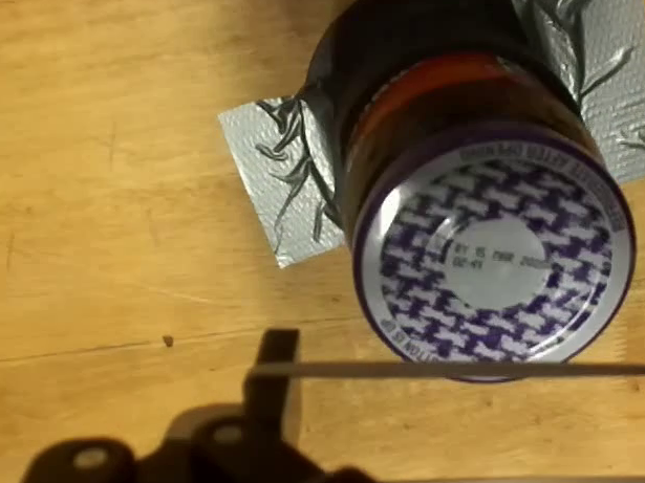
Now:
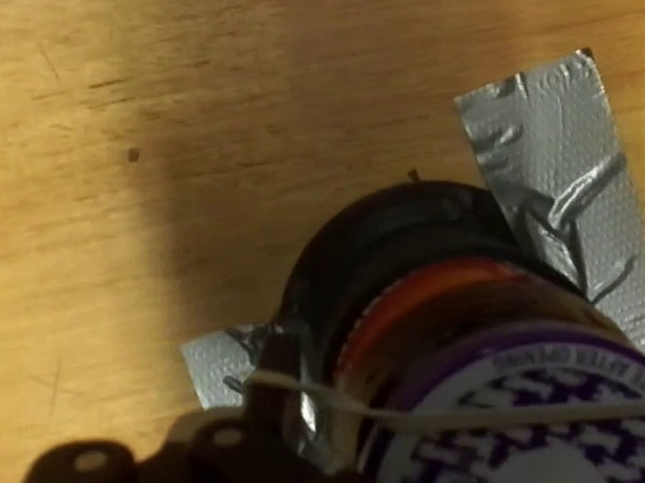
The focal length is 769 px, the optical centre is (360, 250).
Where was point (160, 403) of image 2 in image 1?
[202, 163]
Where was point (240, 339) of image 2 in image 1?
[270, 111]
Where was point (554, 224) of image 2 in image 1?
[560, 15]
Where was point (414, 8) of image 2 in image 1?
out of view
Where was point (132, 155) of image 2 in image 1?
out of view
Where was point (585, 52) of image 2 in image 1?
out of view
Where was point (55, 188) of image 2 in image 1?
out of view
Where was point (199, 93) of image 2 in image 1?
out of view
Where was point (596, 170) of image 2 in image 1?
out of view
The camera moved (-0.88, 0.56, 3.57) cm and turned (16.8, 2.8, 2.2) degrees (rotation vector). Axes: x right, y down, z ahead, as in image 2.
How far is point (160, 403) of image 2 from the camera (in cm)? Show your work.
In image 1: (202, 163)
Lens distortion: small
Without the rotation = (202, 163) rotated by (-16.8, -2.8, -2.2) degrees = (161, 398)
Shift in y = 398 - 403 = -5 px, too small to triangulate
Depth by eye ~ 26.5 cm
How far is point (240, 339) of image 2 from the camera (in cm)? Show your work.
In image 1: (270, 111)
Lens distortion: small
Without the rotation = (270, 111) rotated by (-16.8, -2.8, -2.2) degrees = (231, 342)
Shift in x = 231 - 240 = -9 px, too small to triangulate
Depth by eye ~ 26.2 cm
